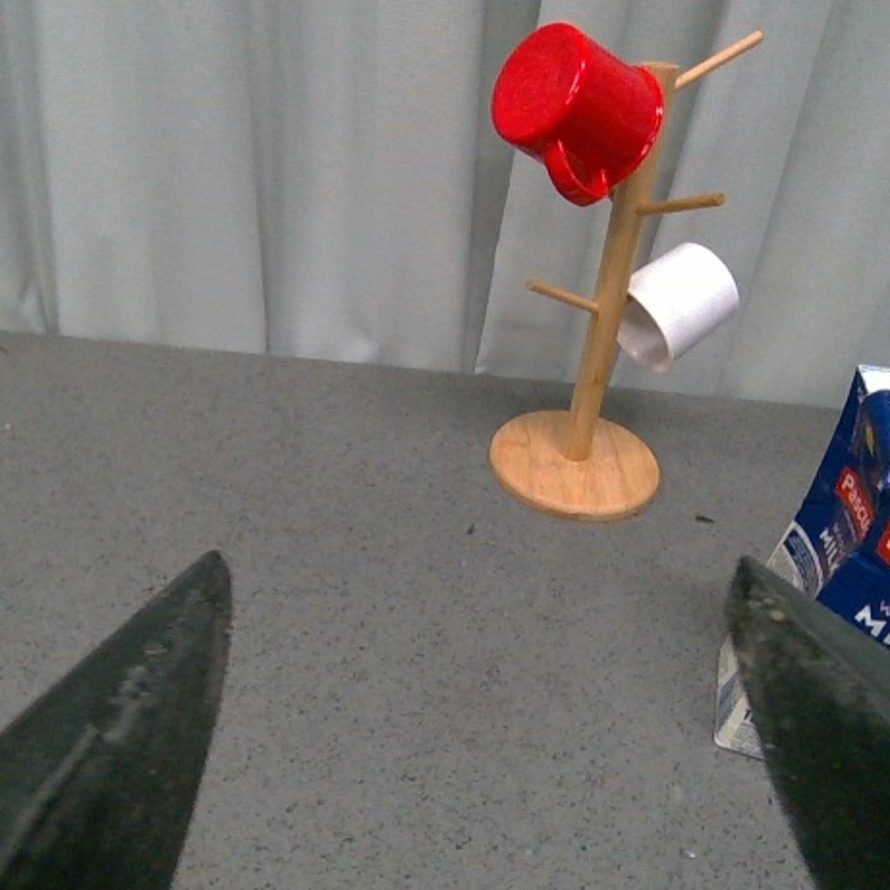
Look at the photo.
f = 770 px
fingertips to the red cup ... 3.3in right / 0.7in up / 13.9in forward
